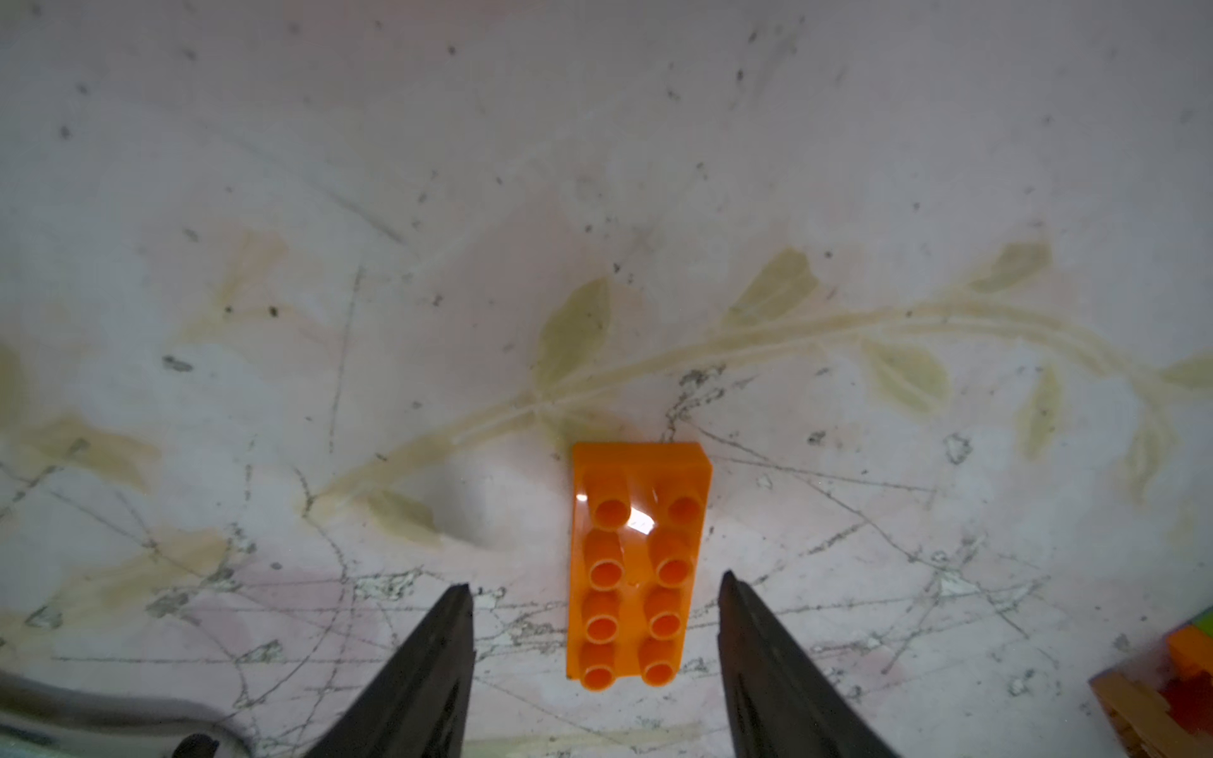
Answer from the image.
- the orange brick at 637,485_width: 30 mm
